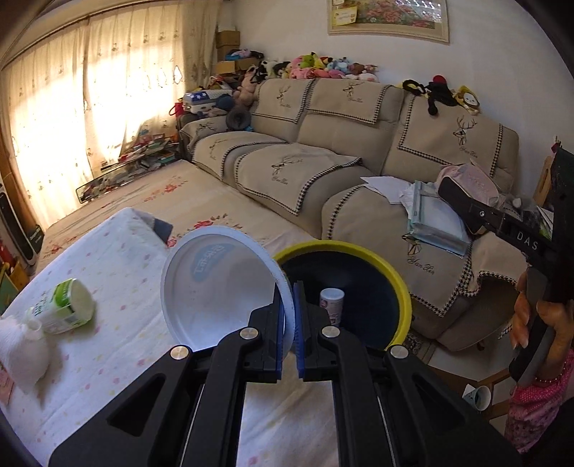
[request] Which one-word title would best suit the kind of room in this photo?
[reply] Lounge
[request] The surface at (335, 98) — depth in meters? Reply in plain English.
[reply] About 1.294 metres.
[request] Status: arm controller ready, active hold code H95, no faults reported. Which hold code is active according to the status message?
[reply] The active hold code is H95.
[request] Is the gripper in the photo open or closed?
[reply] The gripper looks closed on the rim of a white object.
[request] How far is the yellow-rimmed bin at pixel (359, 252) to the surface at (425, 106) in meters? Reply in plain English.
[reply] Roughly 1.161 metres.
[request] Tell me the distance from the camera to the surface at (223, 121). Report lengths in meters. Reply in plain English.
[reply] Approximately 1.824 metres.
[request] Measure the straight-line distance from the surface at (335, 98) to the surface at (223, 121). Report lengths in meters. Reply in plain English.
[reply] They're about 1.081 metres apart.
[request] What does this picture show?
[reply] A gripper holds a round white item over a table with a patterned cloth, in a living room with a beige sofa, soft toys and bright curtained windows.
